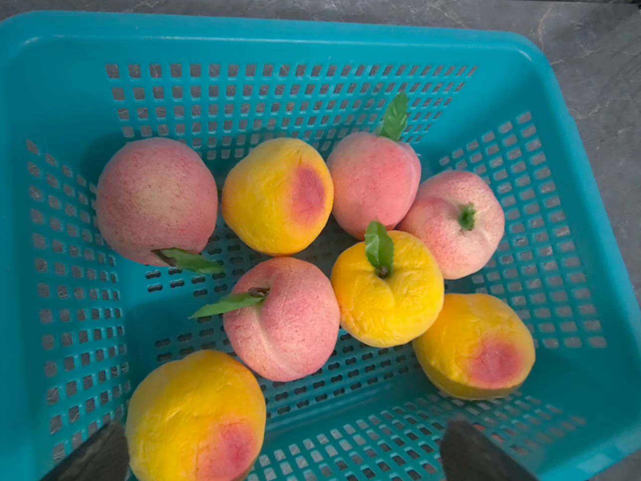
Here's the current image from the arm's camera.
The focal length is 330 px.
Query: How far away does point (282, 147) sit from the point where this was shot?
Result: 0.208 metres
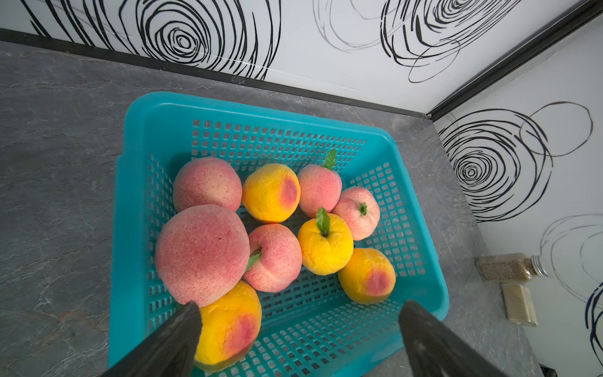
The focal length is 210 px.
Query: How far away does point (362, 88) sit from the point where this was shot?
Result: 0.536 metres
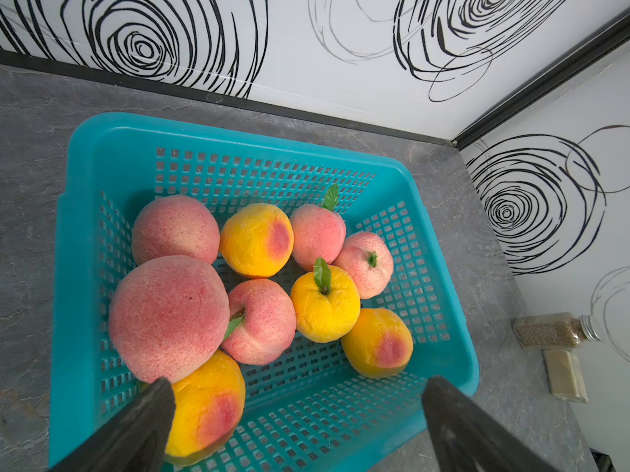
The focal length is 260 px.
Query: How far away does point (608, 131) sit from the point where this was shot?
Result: 0.570 metres
